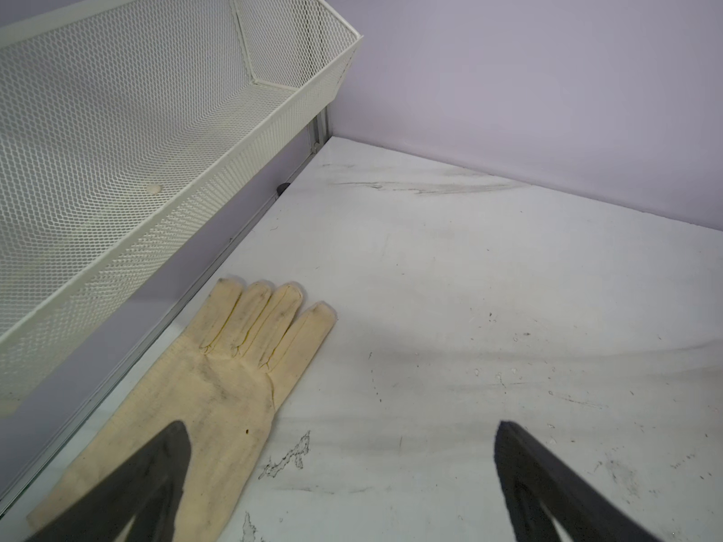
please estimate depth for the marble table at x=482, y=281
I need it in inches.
13.5 in
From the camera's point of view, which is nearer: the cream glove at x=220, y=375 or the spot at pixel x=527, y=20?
the cream glove at x=220, y=375
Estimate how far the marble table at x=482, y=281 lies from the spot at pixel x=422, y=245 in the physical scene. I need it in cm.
7.8 cm
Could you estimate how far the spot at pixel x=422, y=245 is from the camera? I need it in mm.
373 mm
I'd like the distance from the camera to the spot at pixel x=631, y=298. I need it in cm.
33.1 cm
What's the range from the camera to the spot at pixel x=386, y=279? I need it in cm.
34.3 cm
